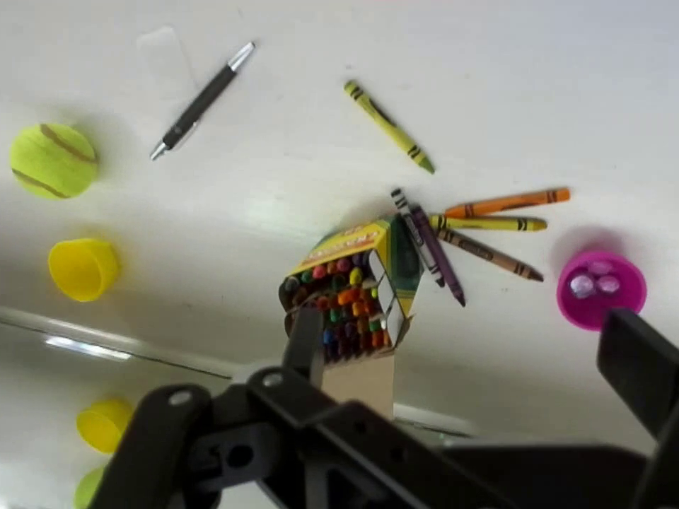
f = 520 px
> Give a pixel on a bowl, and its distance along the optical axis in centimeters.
(593, 308), 37.9 centimeters
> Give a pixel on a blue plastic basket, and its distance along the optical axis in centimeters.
I can't see the blue plastic basket here.
